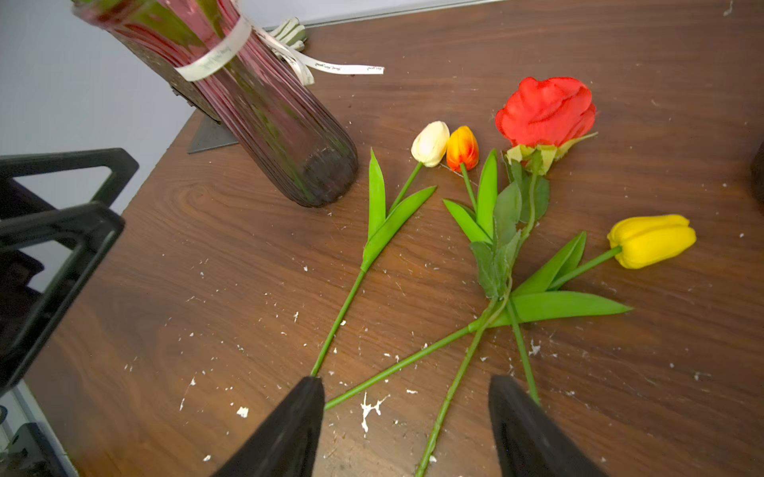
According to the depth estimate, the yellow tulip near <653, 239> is 18.4 cm from the camera.
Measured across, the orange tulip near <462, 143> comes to 3.2 cm.
